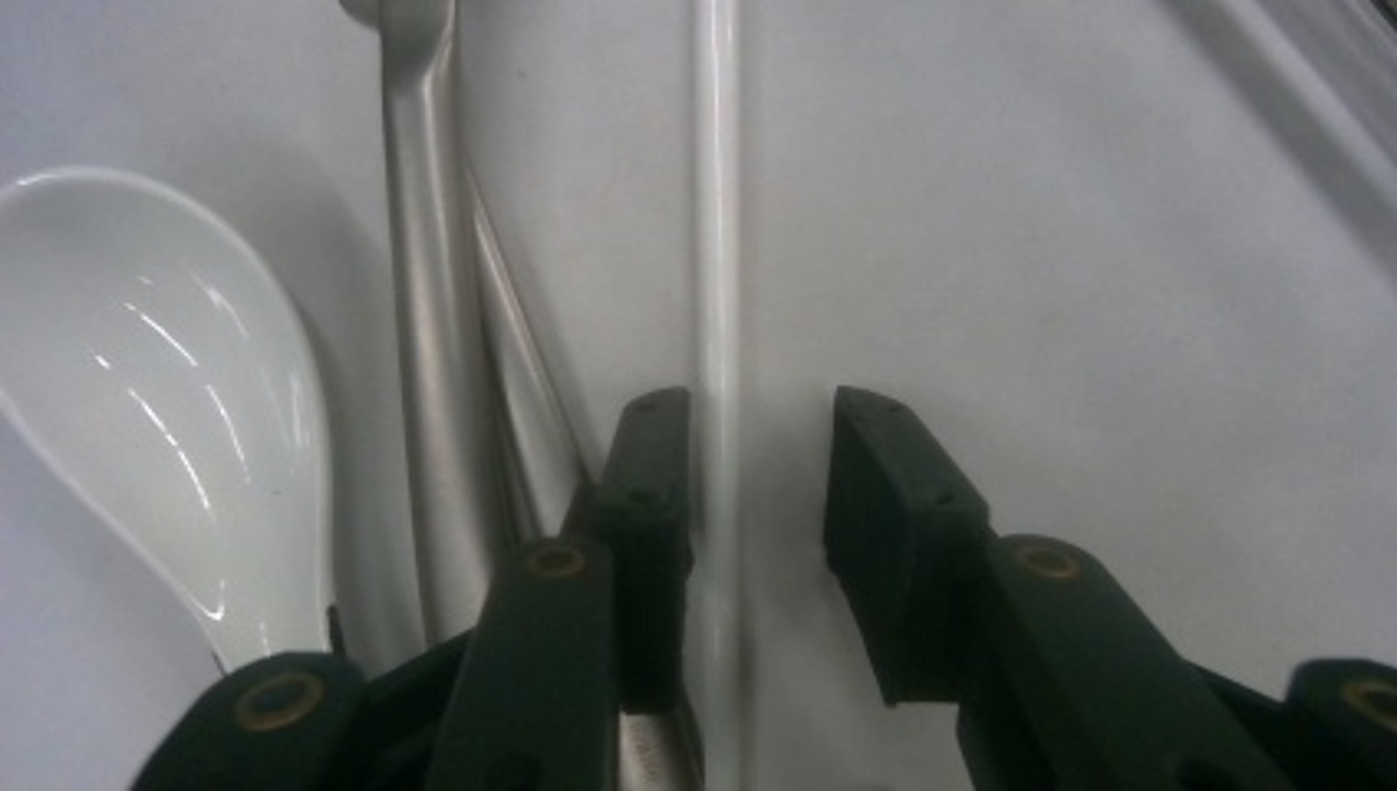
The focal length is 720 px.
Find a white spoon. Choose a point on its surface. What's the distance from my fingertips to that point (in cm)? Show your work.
Where the fingertips would meet: at (754, 437), depth ≈ 11.2 cm
White spoon: at (156, 367), depth ≈ 10.1 cm
Ahead = object depth - fingertip depth = 10.1 - 11.2 = -1.1 cm
Right of the fingertips ≈ -8.6 cm
Down from the fingertips ≈ -1.1 cm
Straight-line distance = sqrt(ahead^2 + right^2 + down^2) = sqrt((-1.1)^2 + (-8.6)^2 + (-1.1)^2) = 8.7 cm
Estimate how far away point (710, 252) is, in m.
0.113
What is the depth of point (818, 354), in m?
0.112
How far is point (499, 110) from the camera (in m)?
0.115
